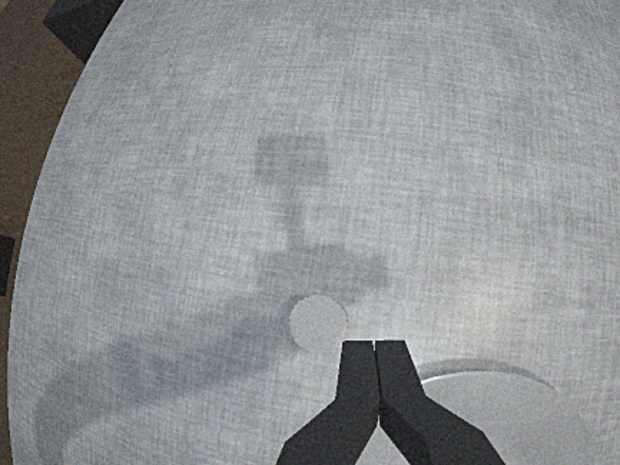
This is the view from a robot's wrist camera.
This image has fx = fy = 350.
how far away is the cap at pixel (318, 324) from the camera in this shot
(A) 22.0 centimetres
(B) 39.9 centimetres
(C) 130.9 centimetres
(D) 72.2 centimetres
(A)
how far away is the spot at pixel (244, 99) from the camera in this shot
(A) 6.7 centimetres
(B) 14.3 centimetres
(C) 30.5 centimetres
(C)
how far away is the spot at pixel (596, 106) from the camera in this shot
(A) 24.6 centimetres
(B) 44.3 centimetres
(A)
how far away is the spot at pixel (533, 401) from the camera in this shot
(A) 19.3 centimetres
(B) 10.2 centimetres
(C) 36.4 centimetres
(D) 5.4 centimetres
(A)
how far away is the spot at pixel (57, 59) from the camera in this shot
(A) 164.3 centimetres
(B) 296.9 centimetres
(A)
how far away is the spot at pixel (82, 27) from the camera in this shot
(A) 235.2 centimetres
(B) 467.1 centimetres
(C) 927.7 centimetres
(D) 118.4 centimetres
(D)
